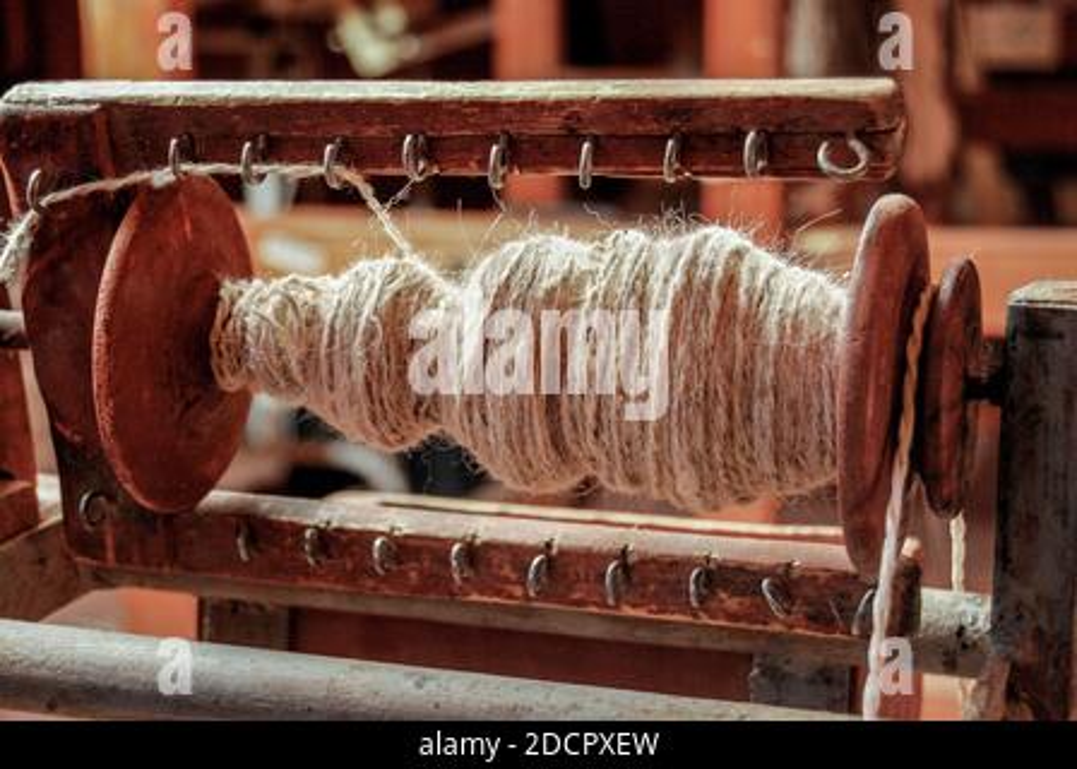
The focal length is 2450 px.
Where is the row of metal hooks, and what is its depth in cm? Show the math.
Pixel: (496, 159)
Opposite edges: (27, 181), (864, 152)
Apparent span = √((864 - 27)² + (181 - 152)²) = 838 px
True span ≈ 18.9 cm
Distance = focal length × true span / apparent span = 2450 × 18.9 / 838 = 55.3 cm
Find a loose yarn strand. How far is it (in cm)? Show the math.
Pixel: (893, 517)
Opposite edges: (869, 719), (926, 291)
Apparent span = √((926 - 869)² + (719 - 291)²) = 432 px
True span ≈ 9.0 cm
Distance = focal length × true span / apparent span = 2450 × 9.0 / 432 = 51.0 cm
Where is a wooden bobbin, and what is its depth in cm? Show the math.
Pixel: (203, 424)
Opposite edges: (94, 344), (960, 373)
Apparent span = √((960 - 94)² + (373 - 344)²) = 866 px
True span ≈ 20.4 cm
Distance = focal length × true span / apparent span = 2450 × 20.4 / 866 = 57.7 cm
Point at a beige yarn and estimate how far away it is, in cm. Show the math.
Pixel: (573, 438)
Opposite edges: (212, 337), (832, 380)
Apparent span = √((832 - 212)² + (380 - 337)²) = 621 px
True span ≈ 14.3 cm
Distance = focal length × true span / apparent span = 2450 × 14.3 / 621 = 56.4 cm
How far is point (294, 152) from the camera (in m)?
0.568
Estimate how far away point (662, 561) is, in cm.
58.5
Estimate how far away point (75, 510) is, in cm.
63.0
